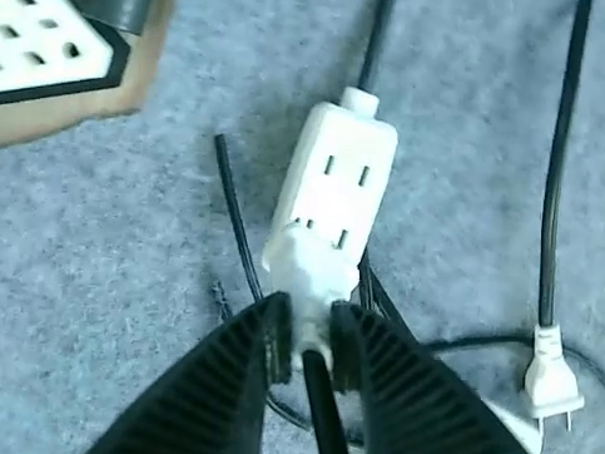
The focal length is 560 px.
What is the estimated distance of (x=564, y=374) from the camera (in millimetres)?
227

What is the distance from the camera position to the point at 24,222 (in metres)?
0.191

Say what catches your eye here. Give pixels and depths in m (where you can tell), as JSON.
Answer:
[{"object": "wooden block", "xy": [55, 117], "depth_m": 0.182}, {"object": "white two-prong plug", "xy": [308, 274]}, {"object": "white outlet socket", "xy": [340, 176], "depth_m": 0.178}]

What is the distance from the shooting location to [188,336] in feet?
0.698

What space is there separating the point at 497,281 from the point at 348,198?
0.086 metres

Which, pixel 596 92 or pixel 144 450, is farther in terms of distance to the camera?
pixel 596 92

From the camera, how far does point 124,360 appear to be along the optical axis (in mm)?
212

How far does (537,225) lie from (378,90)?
0.285 feet

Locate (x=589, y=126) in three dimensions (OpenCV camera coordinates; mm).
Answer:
(112, -39, 211)

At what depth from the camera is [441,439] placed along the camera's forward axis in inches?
3.36

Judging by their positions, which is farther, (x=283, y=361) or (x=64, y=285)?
(x=64, y=285)

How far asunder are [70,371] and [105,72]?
10.5 centimetres

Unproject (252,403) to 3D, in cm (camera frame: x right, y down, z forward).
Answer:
(-0.9, 3.1, 10.2)

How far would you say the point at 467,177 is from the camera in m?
0.210

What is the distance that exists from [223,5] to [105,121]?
2.05 inches

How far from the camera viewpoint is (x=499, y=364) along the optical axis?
238 millimetres

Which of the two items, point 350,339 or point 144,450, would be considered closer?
point 144,450

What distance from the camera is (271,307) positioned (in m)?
0.121
